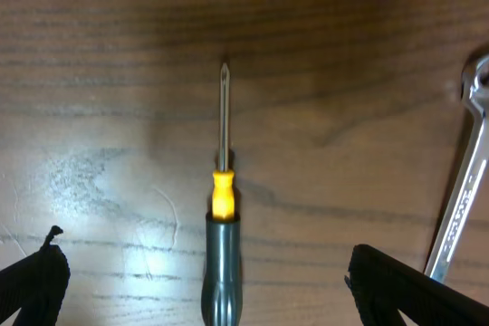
how far sideways is the silver wrench near 465,195 from the tool tip
I need it in centimeters. A rough figure will do. Don't use digits. right: fourteen centimetres
How much more must the gripper move forward for its fingers to be level with the silver wrench near 465,195? I need it in centimeters. A rough figure will do. Don't use digits. six centimetres
